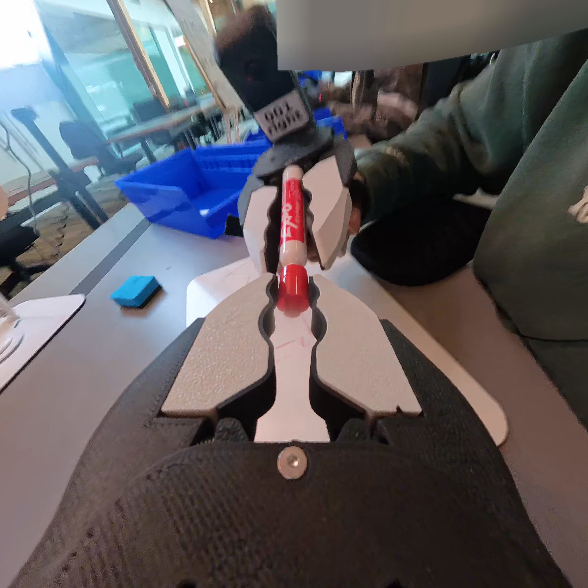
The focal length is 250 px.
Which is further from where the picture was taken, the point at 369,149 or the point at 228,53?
the point at 369,149

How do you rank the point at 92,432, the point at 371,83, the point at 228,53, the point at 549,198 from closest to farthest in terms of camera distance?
the point at 228,53 → the point at 549,198 → the point at 92,432 → the point at 371,83

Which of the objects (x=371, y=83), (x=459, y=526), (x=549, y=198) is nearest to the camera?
(x=459, y=526)

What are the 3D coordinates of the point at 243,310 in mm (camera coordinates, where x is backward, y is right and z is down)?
(-99, -20, 7)

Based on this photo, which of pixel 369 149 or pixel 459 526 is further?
pixel 369 149

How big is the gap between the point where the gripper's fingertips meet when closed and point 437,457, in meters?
0.11

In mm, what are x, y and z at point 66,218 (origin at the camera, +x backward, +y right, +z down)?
(-3281, -3024, -1000)

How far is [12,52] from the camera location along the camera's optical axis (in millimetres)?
526

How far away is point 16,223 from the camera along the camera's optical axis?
1.52 metres

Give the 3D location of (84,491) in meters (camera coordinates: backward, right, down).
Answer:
(-0.049, -0.041, 0.039)

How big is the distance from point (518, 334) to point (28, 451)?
0.46 metres

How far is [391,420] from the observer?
62 millimetres

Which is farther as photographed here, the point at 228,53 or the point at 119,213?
the point at 119,213

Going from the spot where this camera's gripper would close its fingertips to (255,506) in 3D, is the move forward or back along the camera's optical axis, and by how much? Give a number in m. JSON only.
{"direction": "back", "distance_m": 0.100}

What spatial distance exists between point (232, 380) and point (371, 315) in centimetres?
5.7

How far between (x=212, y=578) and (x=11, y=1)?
884 millimetres

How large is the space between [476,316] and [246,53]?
0.910 ft

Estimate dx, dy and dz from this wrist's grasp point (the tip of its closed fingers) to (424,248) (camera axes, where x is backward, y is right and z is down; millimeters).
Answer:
(-138, 150, -43)

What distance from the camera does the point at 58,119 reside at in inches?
165.46

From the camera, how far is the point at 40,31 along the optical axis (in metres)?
0.48

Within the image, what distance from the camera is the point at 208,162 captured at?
622 millimetres

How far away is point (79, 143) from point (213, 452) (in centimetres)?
459.4

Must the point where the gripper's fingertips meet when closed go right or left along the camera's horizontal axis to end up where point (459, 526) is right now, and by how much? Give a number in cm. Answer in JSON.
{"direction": "right", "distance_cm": 2.9}

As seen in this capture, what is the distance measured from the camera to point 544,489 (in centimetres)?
14.1

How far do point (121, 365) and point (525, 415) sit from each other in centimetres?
37.5

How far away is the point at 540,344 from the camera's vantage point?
0.19 meters

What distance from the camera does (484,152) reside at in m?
0.30
